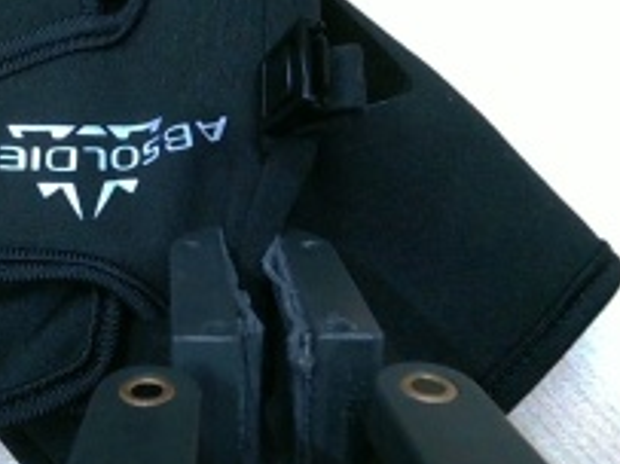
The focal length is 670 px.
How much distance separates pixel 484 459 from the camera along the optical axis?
0.062m

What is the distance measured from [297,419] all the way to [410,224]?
0.145 feet

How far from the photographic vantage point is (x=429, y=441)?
64 mm

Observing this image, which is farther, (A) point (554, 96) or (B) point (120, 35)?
(A) point (554, 96)

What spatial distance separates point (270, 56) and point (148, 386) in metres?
0.048

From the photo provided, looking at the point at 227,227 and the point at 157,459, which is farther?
the point at 227,227

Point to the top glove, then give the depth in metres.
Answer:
(4, 53), 0.083 metres

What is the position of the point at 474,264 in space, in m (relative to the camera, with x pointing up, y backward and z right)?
(-0.005, -0.120, 0.027)

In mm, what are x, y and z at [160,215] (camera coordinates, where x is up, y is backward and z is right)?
(2, -87, -20)

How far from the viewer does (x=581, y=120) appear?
0.133m

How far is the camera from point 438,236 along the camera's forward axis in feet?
0.394

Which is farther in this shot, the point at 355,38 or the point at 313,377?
the point at 355,38

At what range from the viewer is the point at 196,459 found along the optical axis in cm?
5.9

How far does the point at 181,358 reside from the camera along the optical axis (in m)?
0.072

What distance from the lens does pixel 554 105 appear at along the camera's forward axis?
13.3 centimetres

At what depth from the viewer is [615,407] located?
0.402 feet
